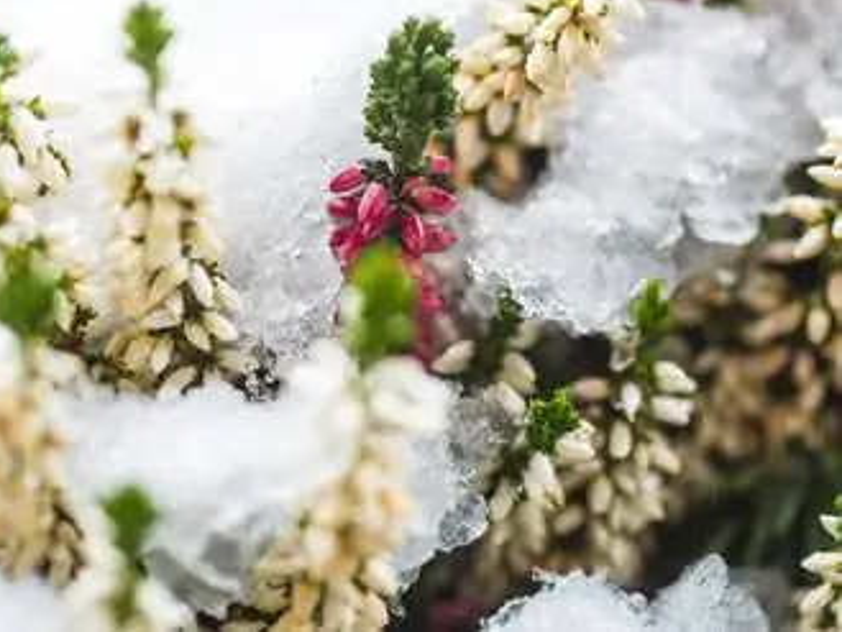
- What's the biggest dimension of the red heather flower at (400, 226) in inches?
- approximately 1 inch
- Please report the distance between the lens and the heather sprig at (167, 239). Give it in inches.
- approximately 14 inches
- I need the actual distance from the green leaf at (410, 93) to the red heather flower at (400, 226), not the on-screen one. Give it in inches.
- approximately 1 inch
